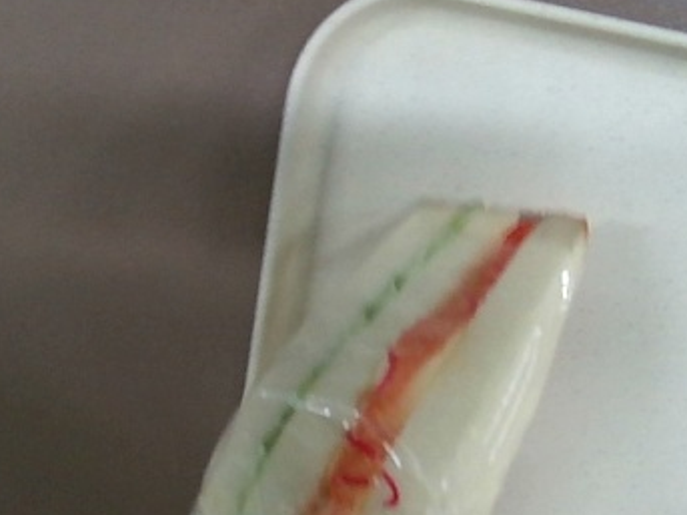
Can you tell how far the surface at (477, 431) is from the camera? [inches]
5.8
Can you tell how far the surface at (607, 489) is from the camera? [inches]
8.9
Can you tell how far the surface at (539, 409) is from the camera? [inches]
8.9
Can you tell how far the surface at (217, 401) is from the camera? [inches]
9.8
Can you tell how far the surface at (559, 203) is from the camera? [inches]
8.4
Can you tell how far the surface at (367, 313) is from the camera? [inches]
6.5
